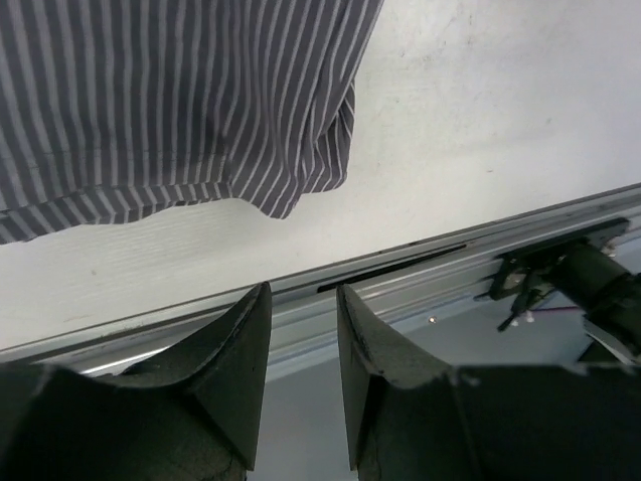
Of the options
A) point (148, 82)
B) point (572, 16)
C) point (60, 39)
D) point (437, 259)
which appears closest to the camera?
point (60, 39)

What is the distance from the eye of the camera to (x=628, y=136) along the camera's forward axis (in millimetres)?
367

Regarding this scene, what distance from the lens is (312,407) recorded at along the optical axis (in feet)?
1.415

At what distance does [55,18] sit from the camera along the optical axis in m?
0.136

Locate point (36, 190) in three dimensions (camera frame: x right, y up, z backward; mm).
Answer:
(-117, 21, -162)

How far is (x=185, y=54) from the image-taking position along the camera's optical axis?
0.542ft

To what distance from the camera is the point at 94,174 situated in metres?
0.170

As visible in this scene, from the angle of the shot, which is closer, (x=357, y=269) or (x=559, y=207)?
(x=357, y=269)

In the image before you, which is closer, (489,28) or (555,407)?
(555,407)

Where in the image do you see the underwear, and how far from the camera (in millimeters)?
[170, 100], 172 millimeters

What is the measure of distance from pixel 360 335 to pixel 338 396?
1.254 ft

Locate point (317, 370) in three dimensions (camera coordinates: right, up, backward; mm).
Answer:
(-3, -128, -388)

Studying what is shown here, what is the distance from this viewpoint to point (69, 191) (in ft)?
0.552

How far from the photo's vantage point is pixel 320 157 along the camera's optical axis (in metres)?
0.213

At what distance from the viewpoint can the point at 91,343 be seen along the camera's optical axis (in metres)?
0.255

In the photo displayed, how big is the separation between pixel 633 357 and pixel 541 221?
148mm

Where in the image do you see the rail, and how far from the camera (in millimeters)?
[422, 271], 364 millimeters

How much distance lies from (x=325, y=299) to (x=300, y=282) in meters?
0.037

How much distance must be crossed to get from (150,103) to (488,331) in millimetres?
485
